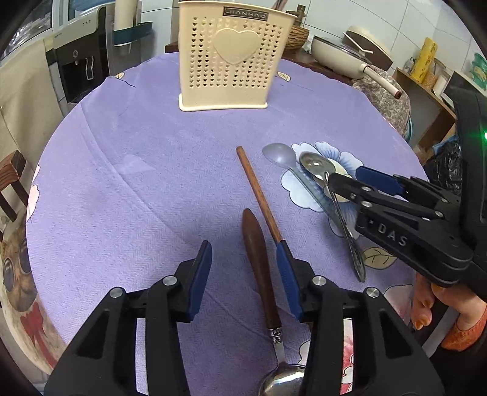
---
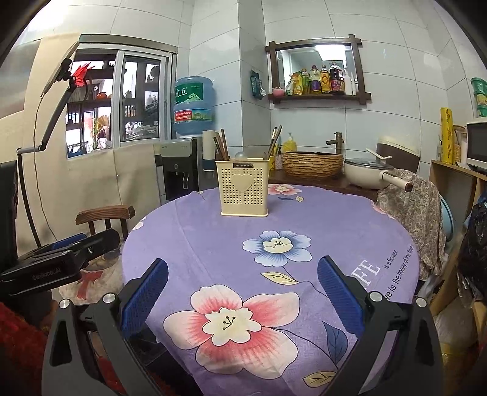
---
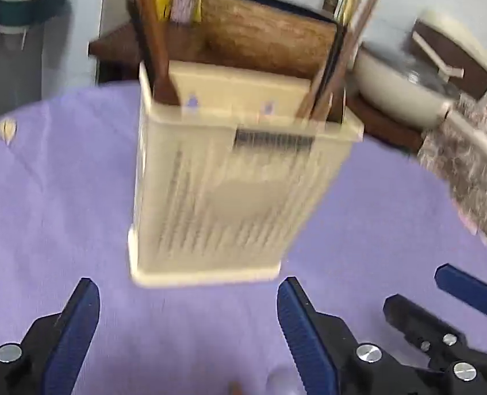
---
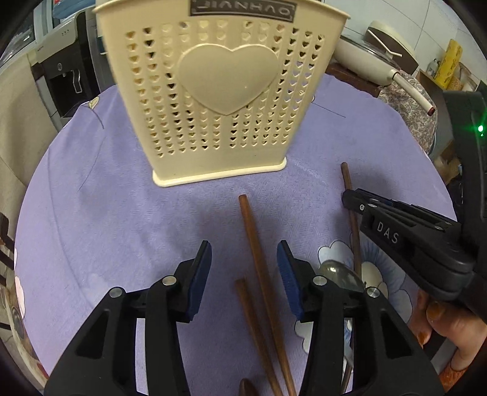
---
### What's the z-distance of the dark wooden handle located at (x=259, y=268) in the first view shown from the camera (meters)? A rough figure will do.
0.13 m.

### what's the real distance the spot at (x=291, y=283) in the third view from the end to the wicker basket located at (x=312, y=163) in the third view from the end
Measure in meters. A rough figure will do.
0.78 m.

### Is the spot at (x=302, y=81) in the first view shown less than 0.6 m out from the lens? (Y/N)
Y.

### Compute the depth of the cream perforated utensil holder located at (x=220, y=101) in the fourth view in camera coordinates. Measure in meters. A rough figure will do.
0.10 m.

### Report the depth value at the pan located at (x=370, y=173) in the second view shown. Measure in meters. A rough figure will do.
0.71 m.

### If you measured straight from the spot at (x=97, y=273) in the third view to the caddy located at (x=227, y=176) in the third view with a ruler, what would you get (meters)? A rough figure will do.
0.14 m.

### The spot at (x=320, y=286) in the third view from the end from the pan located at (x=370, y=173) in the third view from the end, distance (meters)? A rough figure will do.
0.72 m.

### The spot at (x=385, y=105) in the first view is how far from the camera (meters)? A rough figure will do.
0.58 m.

